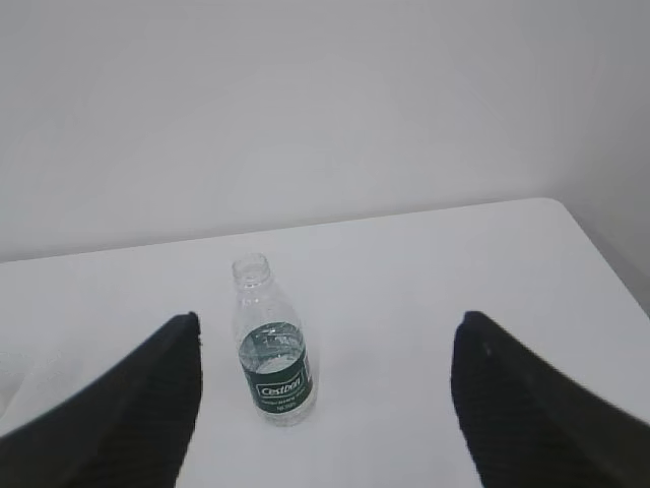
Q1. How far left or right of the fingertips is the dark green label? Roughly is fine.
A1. 0.03 meters left.

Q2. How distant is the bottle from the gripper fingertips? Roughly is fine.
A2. 0.30 meters.

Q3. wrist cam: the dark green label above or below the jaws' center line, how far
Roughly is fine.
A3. 0.24 meters down.

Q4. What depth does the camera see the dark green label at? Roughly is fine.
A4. 0.43 meters.

